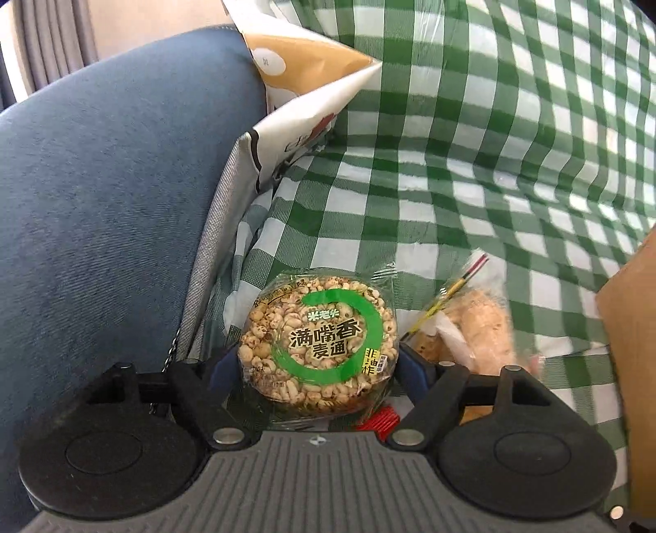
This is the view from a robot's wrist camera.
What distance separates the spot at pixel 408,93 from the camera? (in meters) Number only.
0.263
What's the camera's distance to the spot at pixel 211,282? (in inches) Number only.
6.9
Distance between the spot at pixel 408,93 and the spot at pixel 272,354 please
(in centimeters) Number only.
28.2
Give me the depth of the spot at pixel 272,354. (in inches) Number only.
4.9
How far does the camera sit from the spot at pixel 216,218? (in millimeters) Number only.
168
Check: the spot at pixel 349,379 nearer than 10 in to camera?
yes
